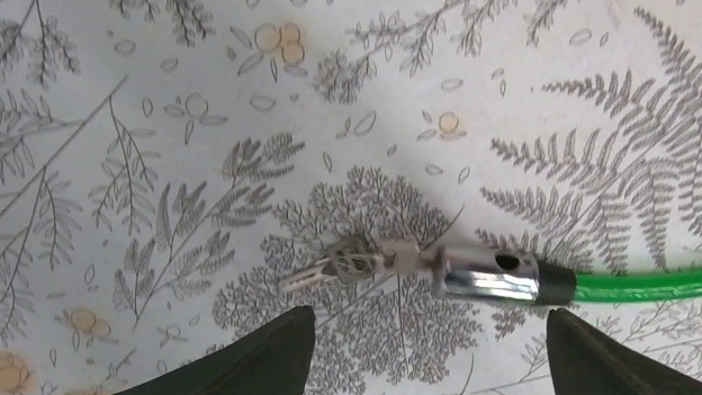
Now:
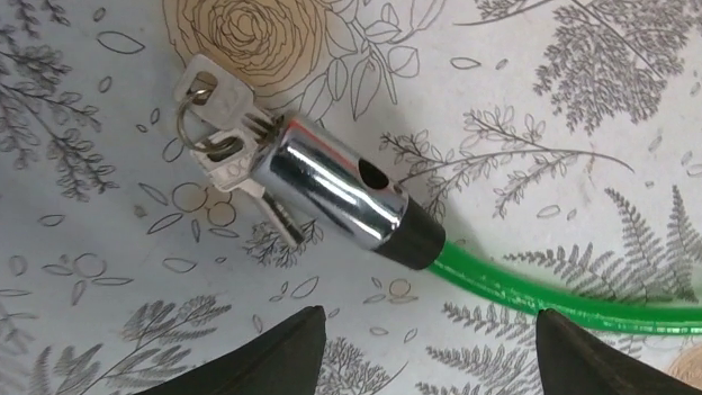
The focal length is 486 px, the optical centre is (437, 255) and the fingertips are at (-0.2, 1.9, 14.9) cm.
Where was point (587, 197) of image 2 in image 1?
[617, 19]
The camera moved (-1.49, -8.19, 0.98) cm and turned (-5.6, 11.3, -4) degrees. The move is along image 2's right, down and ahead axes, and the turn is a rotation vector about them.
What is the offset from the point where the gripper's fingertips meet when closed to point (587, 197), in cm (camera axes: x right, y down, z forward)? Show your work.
Same point in image 1: (617, 19)
Lens distortion: small
Corrected for the turn = (617, 19) rotated by (5.6, -11.3, 4) degrees = (538, -17)
Shift in y = -17 - 197 = -214 px
Pixels from centre = -17 - 255 = -272 px
Depth = (focal length * move down - pixels from centre * move ahead) / shift = (486 * (-8.19) - (-272) * 0.98) / (-214) = (-3980.34 - (-266.56)) / (-214) = -3713.78 / (-214) = 17.4 cm
Right of the camera = (x - centre x) * depth / focal length = (587 - 437) * 17.4 / 486 = 5.4 cm
Down from the camera = (y - centre y) * depth / focal length = (197 - 255) * 17.4 / 486 = -2.1 cm
Offset = (right, down, depth) - fingertips = (5.4, -2.1, 17.4) - (-0.2, 1.9, 14.9) = (5.6, -4.0, 2.5) cm
Between the fingers? no
